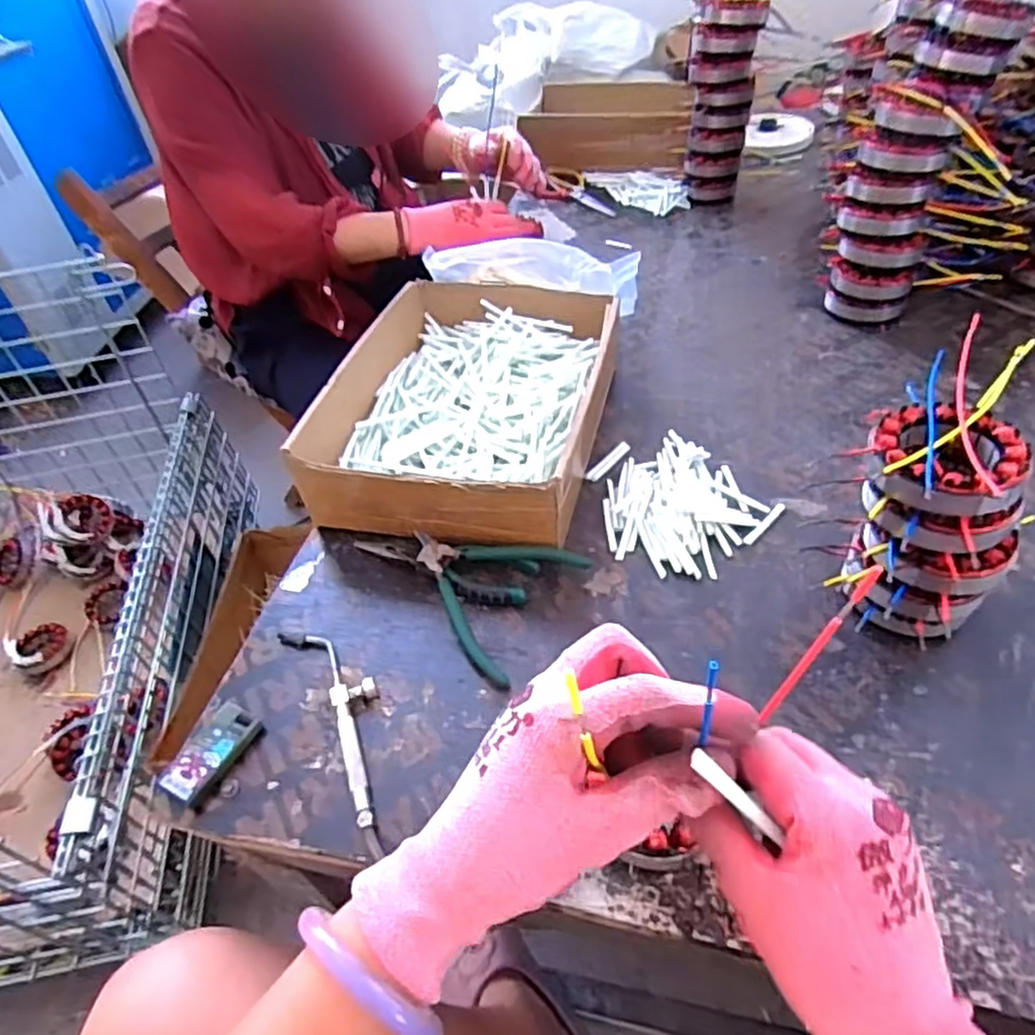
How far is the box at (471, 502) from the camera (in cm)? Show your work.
Endpoints: (288, 436), (598, 434)
Physical span ~ 30.8 cm
Span in the image = sqrt((598 - 288)**2 + (436 - 434)**2) = 310 px
Focal length ~ 670 px
Depth = focal length * physical span / span in the image = 670 * 30.8 / 310 = 66.6 cm
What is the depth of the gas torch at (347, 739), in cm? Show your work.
Endpoints: (284, 631), (380, 858)
Physical span ~ 17.4 cm
Span in the image = sqrt((380 - 284)**2 + (858 - 631)**2) = 246 px
Depth = focal length * physical span / span in the image = 670 * 17.4 / 246 = 47.4 cm
